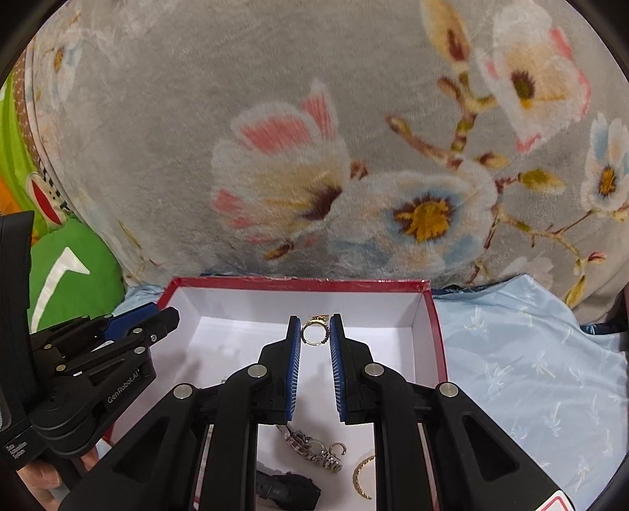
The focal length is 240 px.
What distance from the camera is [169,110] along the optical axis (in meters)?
0.190

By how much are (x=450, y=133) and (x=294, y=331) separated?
0.216 m

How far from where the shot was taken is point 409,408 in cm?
5.9

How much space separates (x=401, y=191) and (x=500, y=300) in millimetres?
229

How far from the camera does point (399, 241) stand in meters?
0.287

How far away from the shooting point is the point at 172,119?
0.653 feet

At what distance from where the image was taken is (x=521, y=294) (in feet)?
0.913

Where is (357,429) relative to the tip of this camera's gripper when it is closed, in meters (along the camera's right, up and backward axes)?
(0.042, -0.139, -0.084)

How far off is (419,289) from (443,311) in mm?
92

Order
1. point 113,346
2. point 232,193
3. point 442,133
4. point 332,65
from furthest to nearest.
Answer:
point 232,193
point 442,133
point 332,65
point 113,346

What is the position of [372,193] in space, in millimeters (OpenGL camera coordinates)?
(60, 76, -251)

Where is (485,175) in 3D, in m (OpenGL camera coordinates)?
(0.177, 0.093, -0.198)

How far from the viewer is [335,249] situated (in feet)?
1.067

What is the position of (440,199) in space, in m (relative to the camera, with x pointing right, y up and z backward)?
(0.133, 0.069, -0.232)

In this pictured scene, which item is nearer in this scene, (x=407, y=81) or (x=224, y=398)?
(x=224, y=398)

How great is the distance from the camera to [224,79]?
16.7 centimetres

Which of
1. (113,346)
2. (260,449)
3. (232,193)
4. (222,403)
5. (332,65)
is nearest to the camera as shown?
(222,403)

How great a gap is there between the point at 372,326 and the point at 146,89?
40.1 cm

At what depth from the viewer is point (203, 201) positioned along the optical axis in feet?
0.928

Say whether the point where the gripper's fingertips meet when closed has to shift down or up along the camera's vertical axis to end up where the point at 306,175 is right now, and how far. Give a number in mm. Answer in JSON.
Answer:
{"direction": "up", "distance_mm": 128}

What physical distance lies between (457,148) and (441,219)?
8.8 centimetres

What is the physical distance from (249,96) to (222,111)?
33mm

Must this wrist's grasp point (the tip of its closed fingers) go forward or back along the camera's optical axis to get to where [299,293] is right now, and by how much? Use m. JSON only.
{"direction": "forward", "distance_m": 0.144}

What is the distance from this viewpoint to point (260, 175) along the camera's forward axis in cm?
24.6

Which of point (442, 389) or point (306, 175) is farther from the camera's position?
point (306, 175)

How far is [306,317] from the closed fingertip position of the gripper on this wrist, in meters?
0.179

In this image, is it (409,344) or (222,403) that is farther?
(409,344)
